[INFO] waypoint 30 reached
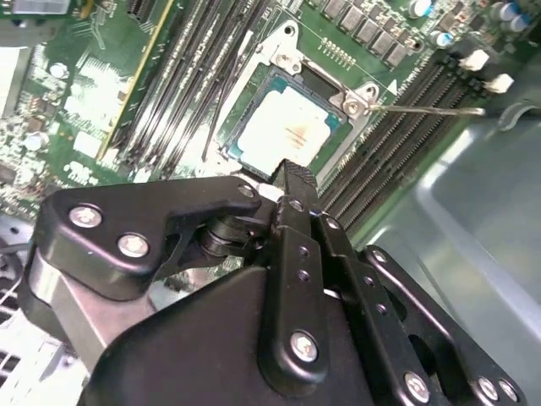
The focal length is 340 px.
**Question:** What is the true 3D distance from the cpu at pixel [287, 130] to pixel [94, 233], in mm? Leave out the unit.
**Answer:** 142

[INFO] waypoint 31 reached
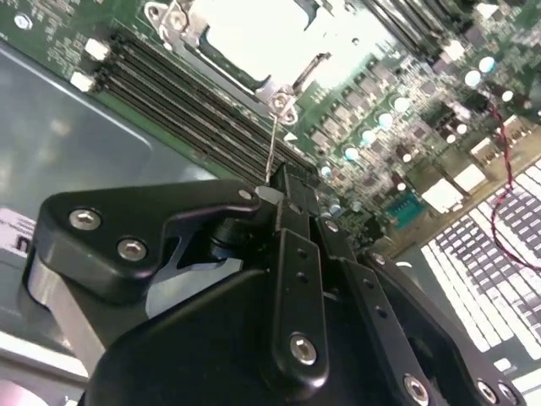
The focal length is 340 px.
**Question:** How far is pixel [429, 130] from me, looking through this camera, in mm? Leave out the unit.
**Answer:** 220

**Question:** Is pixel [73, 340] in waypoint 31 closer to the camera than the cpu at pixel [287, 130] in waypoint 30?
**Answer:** Yes

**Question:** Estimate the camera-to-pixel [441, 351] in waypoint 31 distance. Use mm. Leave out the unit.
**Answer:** 92

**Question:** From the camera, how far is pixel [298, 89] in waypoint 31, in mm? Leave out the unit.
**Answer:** 199

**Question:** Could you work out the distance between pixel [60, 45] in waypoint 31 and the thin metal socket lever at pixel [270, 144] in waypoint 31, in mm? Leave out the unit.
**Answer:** 134

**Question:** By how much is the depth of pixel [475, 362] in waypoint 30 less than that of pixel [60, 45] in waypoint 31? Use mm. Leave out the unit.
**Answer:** 96

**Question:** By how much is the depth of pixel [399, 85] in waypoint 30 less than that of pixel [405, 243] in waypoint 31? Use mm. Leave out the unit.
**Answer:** 47

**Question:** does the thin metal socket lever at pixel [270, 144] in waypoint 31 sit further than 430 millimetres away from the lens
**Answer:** No

